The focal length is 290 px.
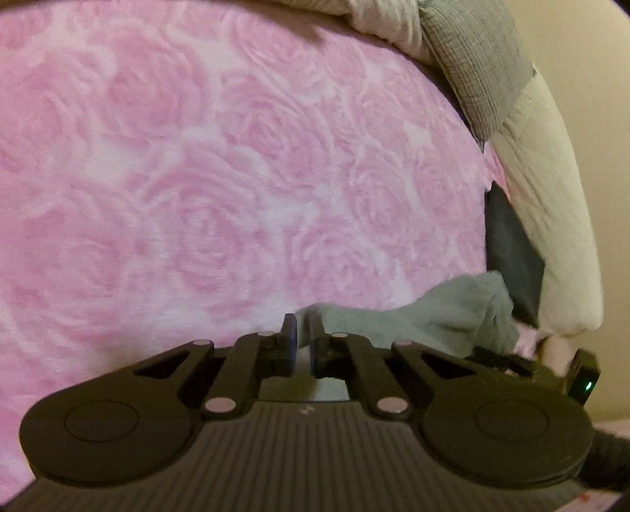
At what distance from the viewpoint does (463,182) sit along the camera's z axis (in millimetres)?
439

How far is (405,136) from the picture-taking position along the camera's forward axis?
345 mm

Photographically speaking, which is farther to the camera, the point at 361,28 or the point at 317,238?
the point at 361,28

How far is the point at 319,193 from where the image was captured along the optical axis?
0.788ft

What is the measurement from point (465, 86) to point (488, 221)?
0.294m

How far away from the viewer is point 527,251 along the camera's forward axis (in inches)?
21.22

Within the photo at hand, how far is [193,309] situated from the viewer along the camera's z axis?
0.538 ft

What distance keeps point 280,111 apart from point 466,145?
43.8cm

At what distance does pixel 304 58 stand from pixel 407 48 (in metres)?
0.281

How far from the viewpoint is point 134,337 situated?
13.9cm

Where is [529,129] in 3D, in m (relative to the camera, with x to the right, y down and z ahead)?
(0.613, -0.367, 0.608)

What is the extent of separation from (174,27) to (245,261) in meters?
0.212

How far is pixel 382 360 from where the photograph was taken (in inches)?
3.33

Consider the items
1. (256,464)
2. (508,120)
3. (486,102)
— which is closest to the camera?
(256,464)

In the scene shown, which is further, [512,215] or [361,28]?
[512,215]

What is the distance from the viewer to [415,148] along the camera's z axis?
0.355 metres

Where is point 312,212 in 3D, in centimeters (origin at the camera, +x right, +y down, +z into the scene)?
(-0.1, -3.7, 23.3)

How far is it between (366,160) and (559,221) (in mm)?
712

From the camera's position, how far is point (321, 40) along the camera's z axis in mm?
280

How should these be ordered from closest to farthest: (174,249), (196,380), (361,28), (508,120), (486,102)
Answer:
(196,380), (174,249), (361,28), (486,102), (508,120)

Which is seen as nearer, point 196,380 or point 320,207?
point 196,380

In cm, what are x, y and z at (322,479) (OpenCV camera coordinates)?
(0.2, 3.9, 4.1)

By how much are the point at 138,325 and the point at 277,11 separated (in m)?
0.337
